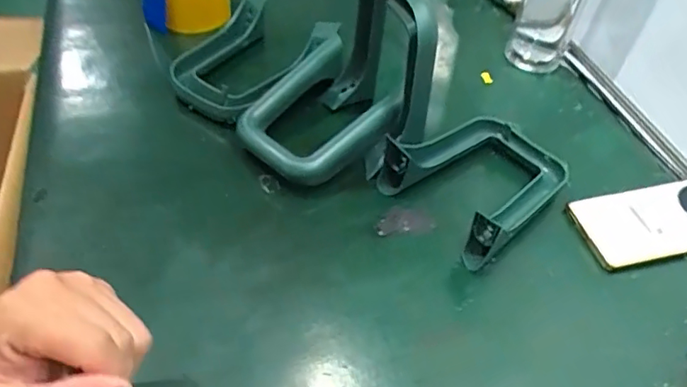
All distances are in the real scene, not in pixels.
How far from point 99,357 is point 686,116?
0.60 meters

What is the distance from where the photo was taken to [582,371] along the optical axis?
0.40 metres

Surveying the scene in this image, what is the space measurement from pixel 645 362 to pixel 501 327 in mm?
110

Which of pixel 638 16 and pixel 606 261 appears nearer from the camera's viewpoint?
pixel 606 261

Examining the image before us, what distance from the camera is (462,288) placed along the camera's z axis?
1.442 ft

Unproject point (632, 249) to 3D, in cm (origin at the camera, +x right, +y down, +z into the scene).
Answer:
(25.3, 4.9, 47.5)

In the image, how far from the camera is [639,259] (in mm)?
472

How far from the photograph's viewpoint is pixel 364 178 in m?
0.51

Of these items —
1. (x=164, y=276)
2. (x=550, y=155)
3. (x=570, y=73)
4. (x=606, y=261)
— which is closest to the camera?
(x=164, y=276)

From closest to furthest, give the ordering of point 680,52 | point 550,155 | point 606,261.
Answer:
point 606,261
point 550,155
point 680,52

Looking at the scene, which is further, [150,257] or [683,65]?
[683,65]

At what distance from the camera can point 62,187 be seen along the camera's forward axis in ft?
1.59

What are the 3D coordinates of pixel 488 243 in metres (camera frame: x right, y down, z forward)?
(0.120, 0.041, 0.447)

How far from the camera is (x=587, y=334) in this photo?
16.55 inches

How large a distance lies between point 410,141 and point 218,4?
12.12 inches

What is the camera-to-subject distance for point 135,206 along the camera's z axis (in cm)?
46.9

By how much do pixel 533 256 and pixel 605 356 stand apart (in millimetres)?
95

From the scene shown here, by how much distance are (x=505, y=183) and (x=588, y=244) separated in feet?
0.29

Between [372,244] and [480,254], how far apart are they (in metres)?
0.09

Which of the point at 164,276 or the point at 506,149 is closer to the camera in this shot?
the point at 164,276

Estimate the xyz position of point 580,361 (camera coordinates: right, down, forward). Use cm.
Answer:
(17.7, 12.5, 40.4)

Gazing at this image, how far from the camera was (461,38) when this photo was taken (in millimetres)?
709

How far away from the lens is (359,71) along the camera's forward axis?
56.8cm
